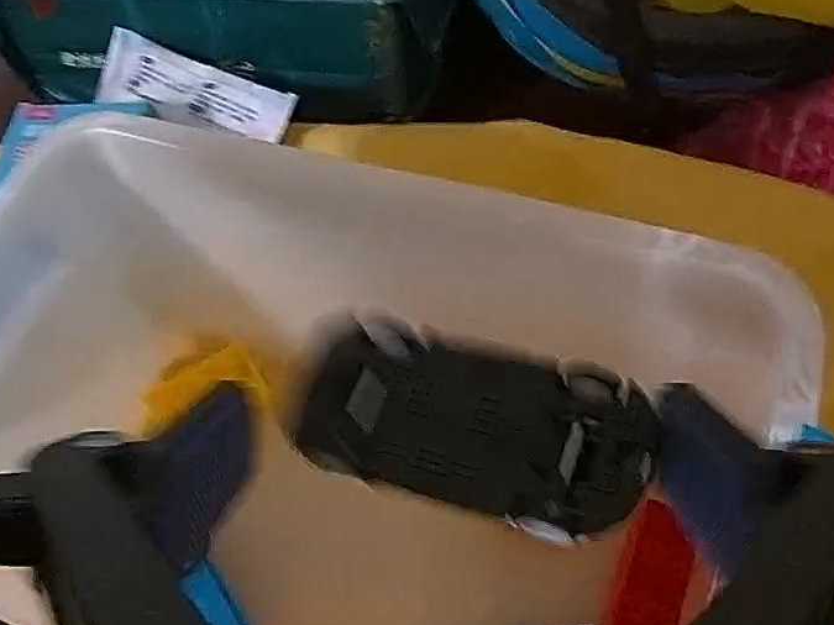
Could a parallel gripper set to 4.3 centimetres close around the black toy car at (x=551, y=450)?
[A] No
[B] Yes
B
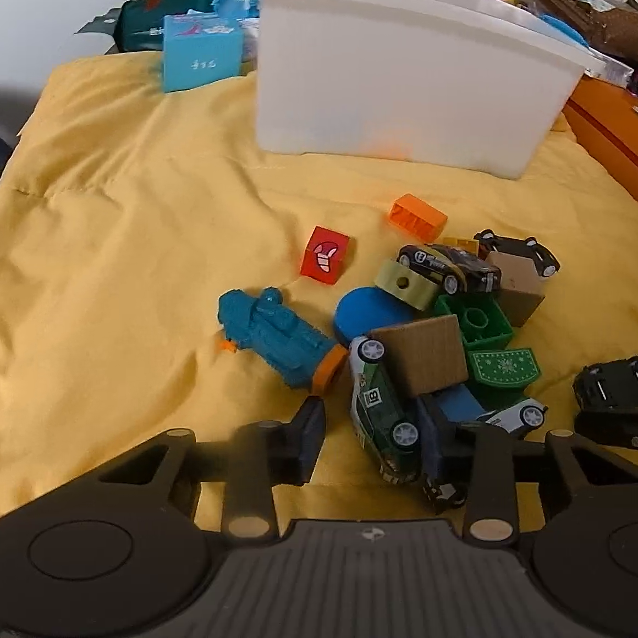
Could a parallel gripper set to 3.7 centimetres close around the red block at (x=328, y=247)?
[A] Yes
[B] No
A
